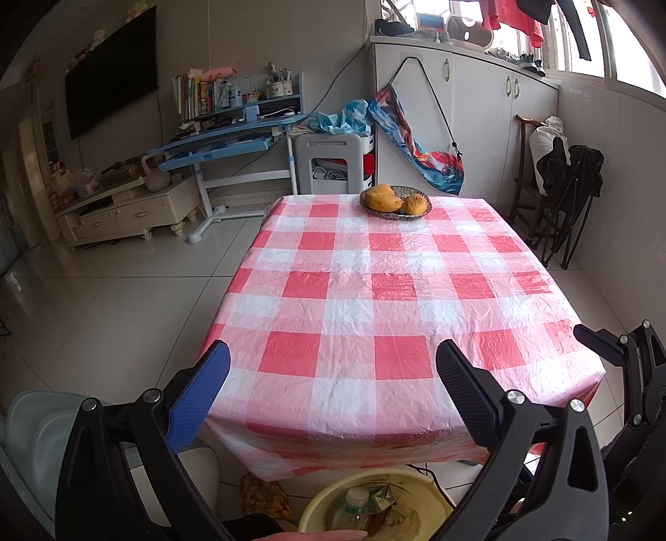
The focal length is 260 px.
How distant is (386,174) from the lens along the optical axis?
1.28 m

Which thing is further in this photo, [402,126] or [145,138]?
[145,138]

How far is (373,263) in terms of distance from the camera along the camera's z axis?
36.8cm

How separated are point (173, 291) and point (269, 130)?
2.756ft

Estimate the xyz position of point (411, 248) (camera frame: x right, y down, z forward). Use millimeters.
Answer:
(127, -36, 395)

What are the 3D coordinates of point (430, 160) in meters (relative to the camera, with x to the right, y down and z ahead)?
(0.505, -0.558, 1.152)

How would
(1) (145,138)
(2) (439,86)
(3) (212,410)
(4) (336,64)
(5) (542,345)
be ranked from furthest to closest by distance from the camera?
(1) (145,138), (4) (336,64), (2) (439,86), (5) (542,345), (3) (212,410)

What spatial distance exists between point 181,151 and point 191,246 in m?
0.54

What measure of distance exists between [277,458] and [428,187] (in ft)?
4.49

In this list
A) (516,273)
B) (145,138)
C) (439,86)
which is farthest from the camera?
(145,138)

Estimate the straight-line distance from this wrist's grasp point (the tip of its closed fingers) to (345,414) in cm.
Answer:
11.0

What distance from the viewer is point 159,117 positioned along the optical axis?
1.22m

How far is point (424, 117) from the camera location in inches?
41.79

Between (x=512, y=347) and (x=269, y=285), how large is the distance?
1.031ft

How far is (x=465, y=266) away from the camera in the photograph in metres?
0.35

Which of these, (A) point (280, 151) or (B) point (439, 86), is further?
(A) point (280, 151)

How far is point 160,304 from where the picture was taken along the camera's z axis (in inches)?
37.08

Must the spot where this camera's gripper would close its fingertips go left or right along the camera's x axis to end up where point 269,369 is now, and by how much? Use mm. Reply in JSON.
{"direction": "left", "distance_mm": 61}

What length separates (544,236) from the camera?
1065mm

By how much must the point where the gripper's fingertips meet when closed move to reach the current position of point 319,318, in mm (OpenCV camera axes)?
(-14, 20, 158)

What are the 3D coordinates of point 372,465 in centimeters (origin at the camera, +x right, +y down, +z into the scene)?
(6.1, 29.1, 29.8)

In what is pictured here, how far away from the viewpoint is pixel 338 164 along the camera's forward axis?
47.85 inches

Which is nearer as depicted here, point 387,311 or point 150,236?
point 387,311

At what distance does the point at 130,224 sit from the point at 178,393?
1850 mm

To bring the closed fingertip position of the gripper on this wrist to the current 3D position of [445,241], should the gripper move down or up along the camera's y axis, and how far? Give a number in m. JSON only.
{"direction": "up", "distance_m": 0.085}

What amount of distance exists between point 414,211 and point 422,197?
4.6cm

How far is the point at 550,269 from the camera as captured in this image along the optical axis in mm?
967
